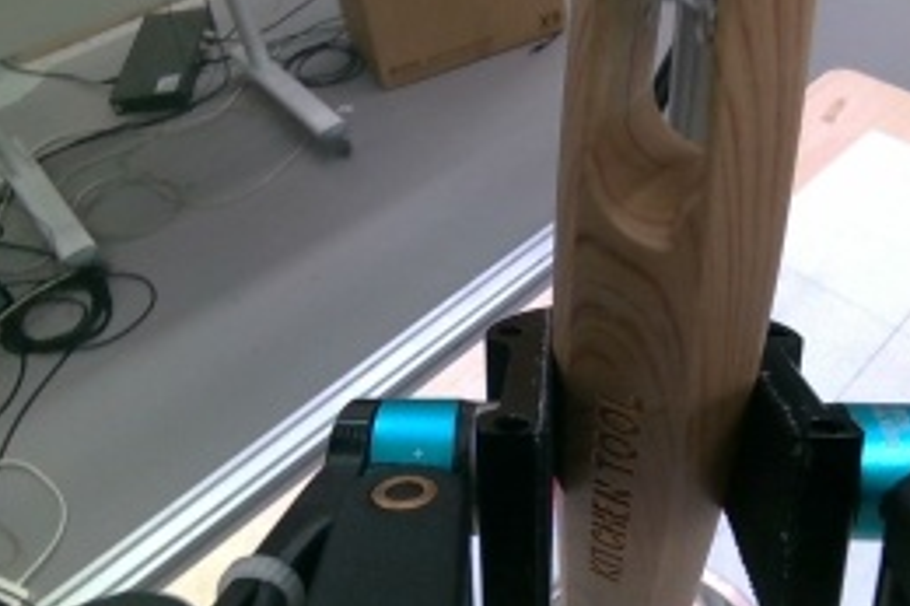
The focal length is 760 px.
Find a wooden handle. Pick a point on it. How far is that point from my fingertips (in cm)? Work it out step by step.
Where the fingertips would meet: at (629, 386), depth ≈ 11.4 cm
Wooden handle: at (673, 204), depth ≈ 7.9 cm
Ahead = object depth − fingertip depth = 7.9 − 11.4 = -3.5 cm
Right of the fingertips ≈ 0.2 cm
Down from the fingertips ≈ -2.1 cm
Distance = √(ahead² + right² + down²) = √((-3.5)² + 0.2² + (-2.1)²) = 4.1 cm
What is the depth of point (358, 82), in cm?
191.6
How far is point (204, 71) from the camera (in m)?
1.975
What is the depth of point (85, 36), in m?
2.114
